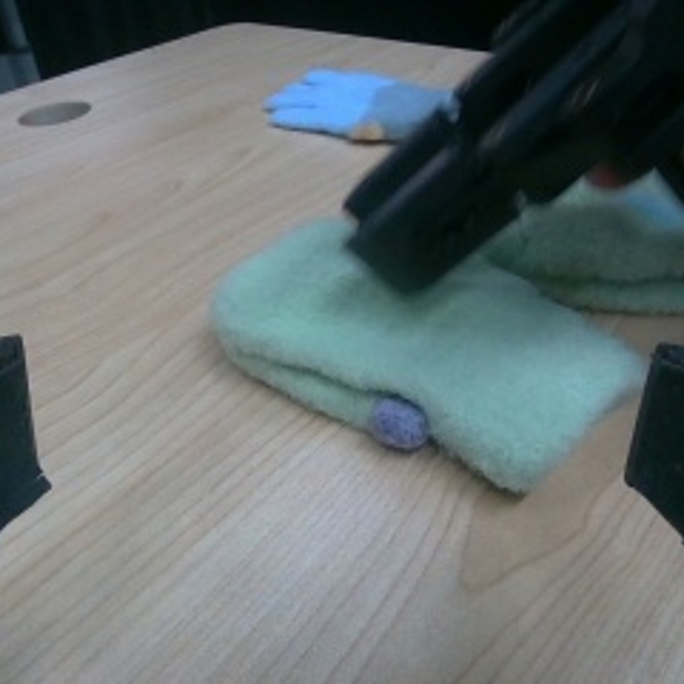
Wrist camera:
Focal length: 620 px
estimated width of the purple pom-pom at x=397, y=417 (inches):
0.6
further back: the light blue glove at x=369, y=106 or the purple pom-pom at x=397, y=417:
light blue glove
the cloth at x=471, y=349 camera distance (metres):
0.167
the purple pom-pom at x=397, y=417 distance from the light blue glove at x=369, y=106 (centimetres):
23.9
